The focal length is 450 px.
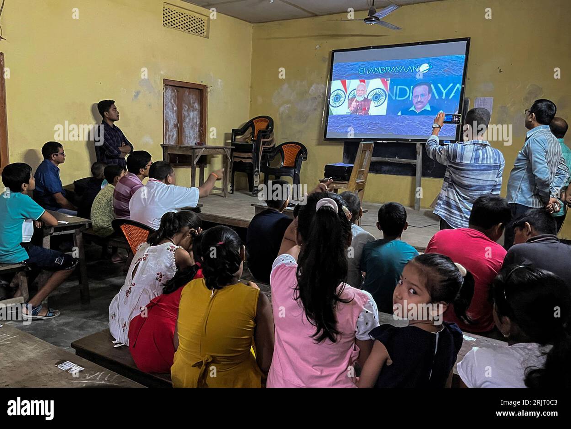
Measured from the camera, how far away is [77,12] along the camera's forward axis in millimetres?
5281

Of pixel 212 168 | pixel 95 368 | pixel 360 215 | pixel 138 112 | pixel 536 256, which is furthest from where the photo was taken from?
pixel 212 168

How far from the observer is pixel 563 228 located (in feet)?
17.3

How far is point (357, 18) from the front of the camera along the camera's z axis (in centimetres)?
641

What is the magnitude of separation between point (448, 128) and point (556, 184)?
8.52 ft

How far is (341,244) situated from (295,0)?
18.0 feet

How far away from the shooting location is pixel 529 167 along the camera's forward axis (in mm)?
3019

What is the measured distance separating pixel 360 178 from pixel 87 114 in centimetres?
341

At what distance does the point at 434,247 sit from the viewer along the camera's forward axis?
2.18 metres

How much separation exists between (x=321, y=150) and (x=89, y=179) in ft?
11.2

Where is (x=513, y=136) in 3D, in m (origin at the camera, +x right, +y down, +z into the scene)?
(2.75, -0.94, 5.49)

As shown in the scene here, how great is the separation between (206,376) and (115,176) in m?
3.11

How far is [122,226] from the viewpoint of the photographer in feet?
10.9

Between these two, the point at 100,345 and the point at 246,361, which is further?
the point at 100,345

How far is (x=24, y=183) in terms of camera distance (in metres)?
3.01

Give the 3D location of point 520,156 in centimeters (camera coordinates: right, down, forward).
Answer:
(158, -39, 306)

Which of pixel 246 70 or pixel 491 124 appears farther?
pixel 246 70

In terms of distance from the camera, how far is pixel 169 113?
6.50m

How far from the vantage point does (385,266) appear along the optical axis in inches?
86.1

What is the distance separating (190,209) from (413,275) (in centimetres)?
318

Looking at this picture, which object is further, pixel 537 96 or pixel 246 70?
pixel 246 70

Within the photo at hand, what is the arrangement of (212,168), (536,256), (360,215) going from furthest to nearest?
(212,168) → (360,215) → (536,256)

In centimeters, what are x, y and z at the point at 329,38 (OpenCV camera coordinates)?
(65, -259, 668)
